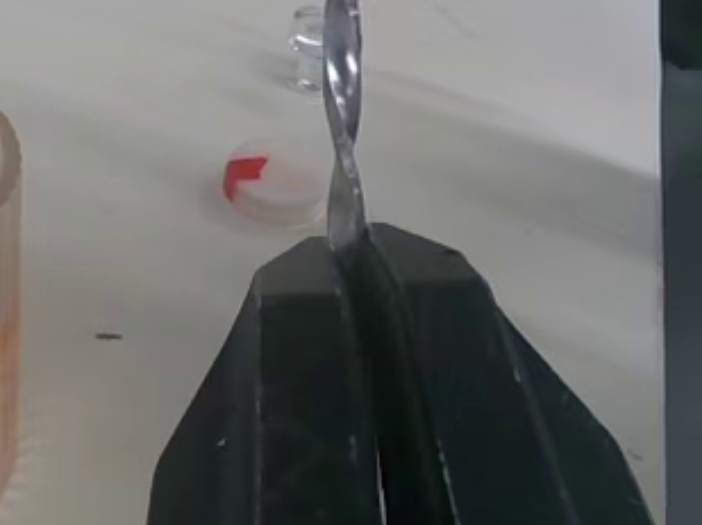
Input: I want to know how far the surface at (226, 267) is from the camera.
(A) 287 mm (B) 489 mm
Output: A
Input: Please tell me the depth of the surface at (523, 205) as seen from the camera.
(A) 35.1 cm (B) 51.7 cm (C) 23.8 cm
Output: A
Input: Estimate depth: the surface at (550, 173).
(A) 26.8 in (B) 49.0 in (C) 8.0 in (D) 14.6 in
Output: D
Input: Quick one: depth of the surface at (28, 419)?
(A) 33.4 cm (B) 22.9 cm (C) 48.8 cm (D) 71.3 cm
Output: B
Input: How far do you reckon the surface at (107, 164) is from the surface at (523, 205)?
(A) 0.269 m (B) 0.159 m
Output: B
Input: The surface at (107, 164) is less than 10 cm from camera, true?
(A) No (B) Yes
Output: A
